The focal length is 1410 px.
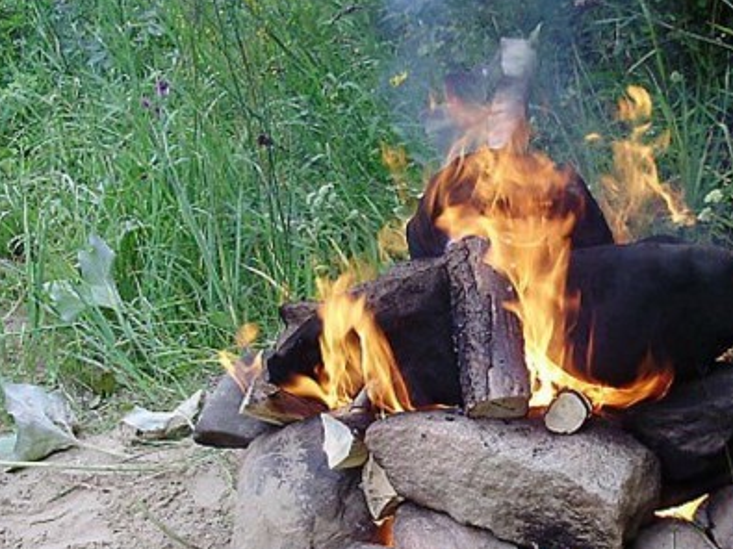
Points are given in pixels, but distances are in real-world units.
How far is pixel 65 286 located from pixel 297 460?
5.41ft

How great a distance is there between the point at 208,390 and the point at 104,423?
0.36 metres

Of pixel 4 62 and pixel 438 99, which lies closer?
pixel 438 99

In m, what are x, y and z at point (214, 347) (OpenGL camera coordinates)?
(-0.50, -0.25, -4.72)

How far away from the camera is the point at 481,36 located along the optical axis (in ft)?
16.1

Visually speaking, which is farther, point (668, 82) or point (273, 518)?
point (668, 82)

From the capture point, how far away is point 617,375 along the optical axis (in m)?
3.23

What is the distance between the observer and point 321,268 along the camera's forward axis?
4.65m

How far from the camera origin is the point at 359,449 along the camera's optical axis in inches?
136

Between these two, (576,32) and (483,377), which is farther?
(576,32)

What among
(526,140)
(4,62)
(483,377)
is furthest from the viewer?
(4,62)

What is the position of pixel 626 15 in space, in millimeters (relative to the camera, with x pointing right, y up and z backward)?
(875, 869, -4769)

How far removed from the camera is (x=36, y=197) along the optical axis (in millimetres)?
5475

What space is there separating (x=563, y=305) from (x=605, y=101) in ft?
5.24

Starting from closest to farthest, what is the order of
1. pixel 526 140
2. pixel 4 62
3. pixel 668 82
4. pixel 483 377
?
pixel 483 377 < pixel 526 140 < pixel 668 82 < pixel 4 62

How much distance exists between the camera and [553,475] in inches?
121

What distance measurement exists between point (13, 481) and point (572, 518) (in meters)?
1.86

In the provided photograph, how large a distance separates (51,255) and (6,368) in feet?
1.59

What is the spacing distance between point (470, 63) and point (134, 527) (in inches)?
80.6

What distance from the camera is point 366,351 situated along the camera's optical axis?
3424 mm

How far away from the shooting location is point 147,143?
5232 millimetres

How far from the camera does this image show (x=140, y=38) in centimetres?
593

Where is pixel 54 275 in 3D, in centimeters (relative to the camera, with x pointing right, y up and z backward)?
(-110, -1, -504)
